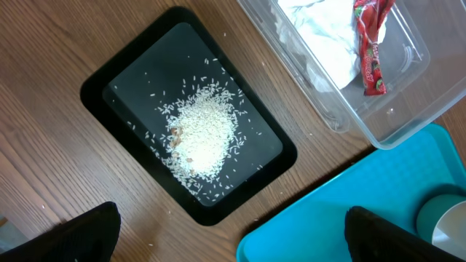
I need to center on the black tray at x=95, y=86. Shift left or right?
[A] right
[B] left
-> B
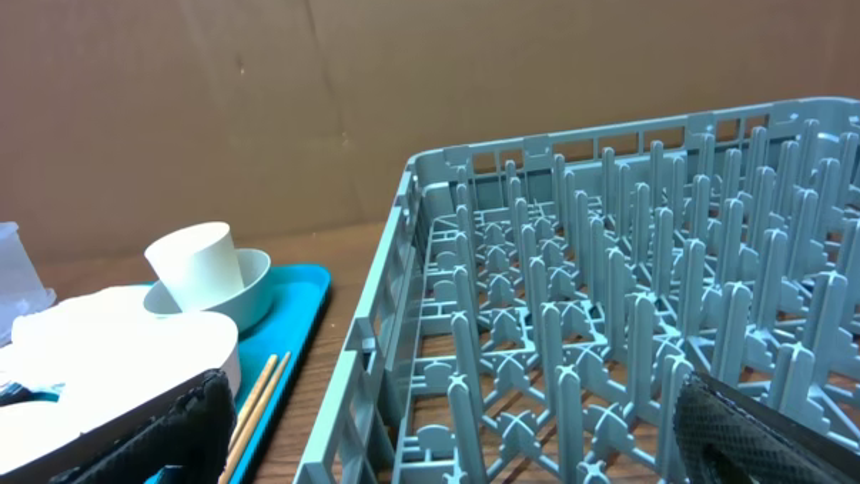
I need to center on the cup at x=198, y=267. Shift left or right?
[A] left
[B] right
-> A
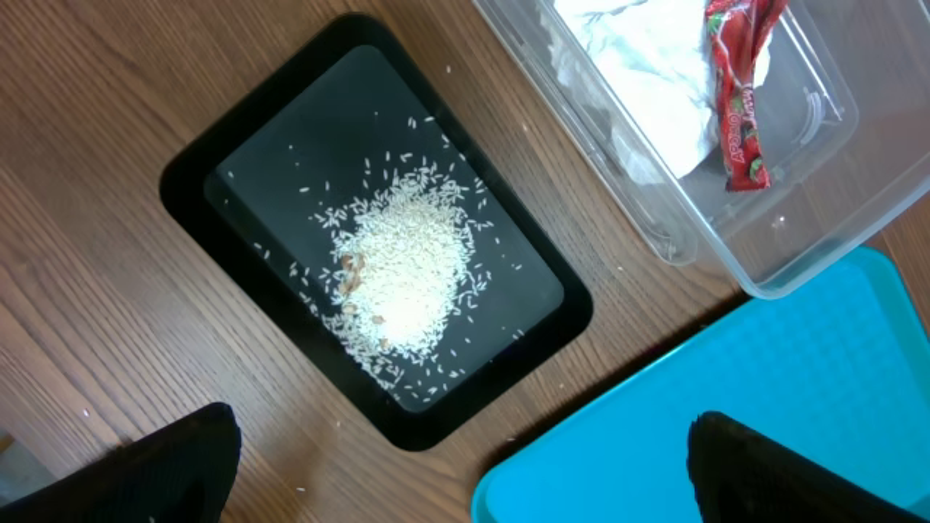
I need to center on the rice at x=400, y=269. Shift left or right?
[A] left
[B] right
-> A
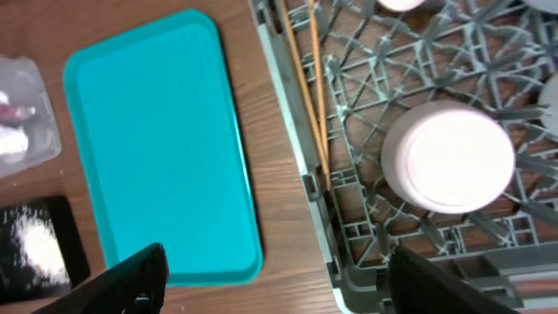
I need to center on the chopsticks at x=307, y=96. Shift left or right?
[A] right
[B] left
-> A
